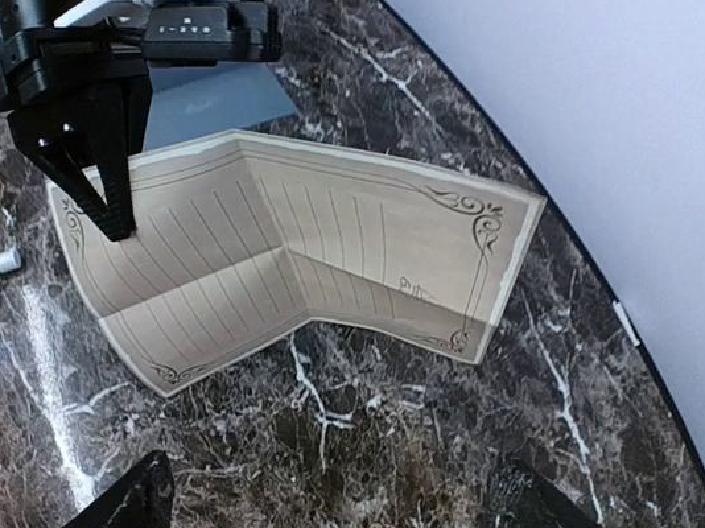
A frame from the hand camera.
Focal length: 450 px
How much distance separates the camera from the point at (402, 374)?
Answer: 41.4 cm
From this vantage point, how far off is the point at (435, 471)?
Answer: 37.6 cm
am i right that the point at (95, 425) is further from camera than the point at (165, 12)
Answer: Yes
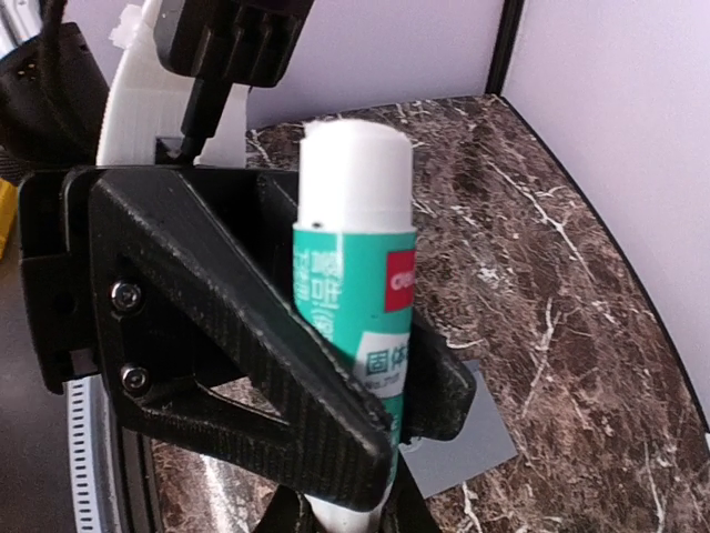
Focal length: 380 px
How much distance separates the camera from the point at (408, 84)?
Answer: 71.7 cm
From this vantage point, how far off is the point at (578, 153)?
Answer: 57.0 cm
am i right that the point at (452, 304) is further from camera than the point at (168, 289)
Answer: Yes
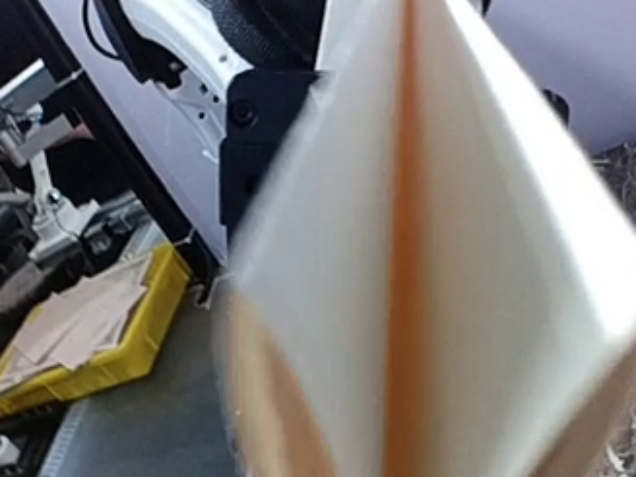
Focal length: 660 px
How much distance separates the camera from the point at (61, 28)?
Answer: 79.2 cm
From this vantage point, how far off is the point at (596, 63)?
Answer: 71.8 cm
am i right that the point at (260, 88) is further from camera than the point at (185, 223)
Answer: No
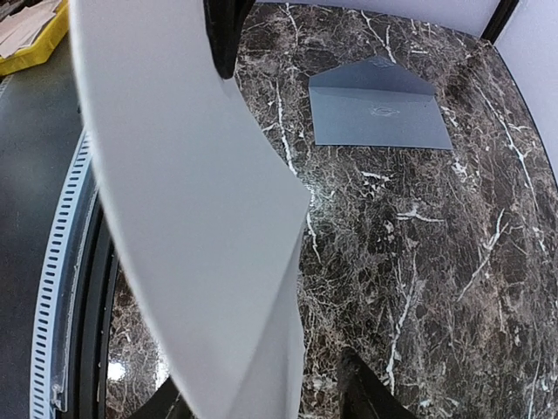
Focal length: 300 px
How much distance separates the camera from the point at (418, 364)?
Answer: 7.9 cm
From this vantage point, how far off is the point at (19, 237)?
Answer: 34.0 cm
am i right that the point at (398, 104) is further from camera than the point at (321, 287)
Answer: Yes
